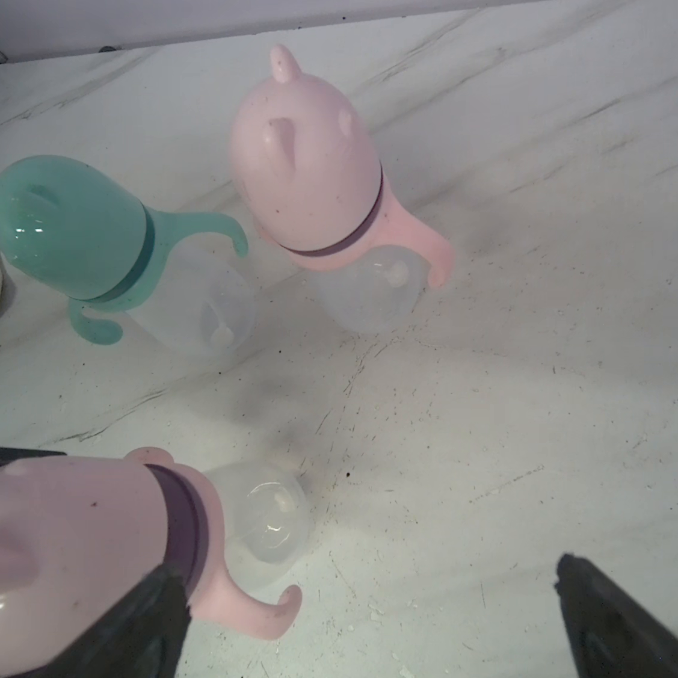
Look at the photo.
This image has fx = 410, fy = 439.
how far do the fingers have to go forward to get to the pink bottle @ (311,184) 119 mm.
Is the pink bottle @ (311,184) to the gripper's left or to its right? Left, that's it.
